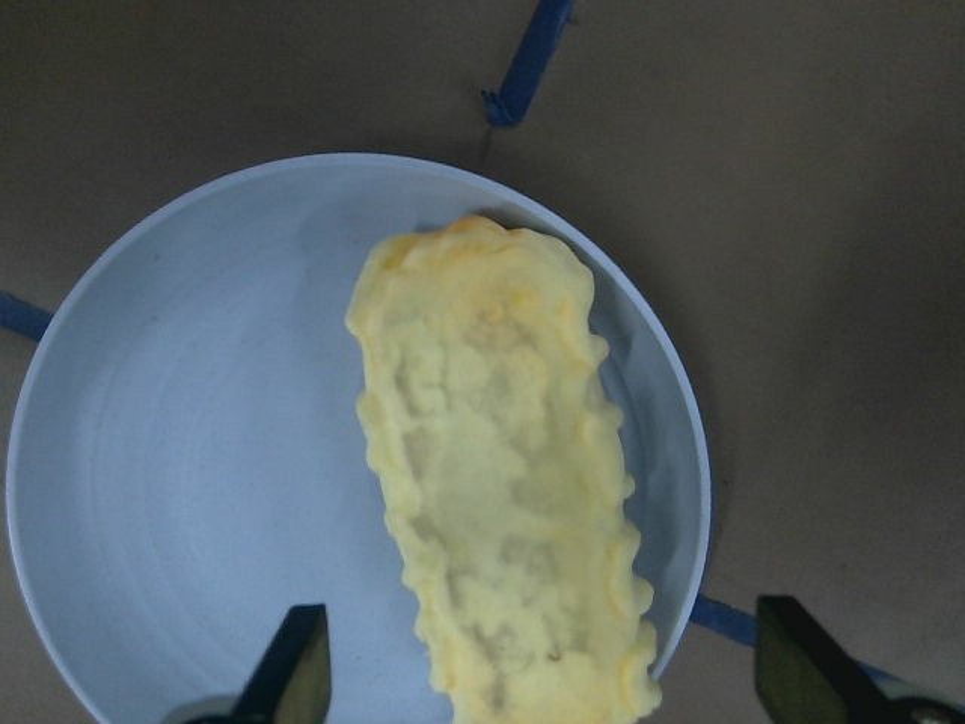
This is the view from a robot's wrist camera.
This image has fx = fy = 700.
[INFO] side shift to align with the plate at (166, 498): left by 111 millimetres
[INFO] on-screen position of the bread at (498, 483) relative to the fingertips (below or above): above
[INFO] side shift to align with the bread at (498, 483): left by 9 millimetres
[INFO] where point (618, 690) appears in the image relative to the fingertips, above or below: below
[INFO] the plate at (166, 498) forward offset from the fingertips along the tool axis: 58 millimetres
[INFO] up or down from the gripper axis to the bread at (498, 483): up
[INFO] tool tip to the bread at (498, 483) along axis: 19 millimetres
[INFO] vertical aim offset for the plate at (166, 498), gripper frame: up by 9 millimetres
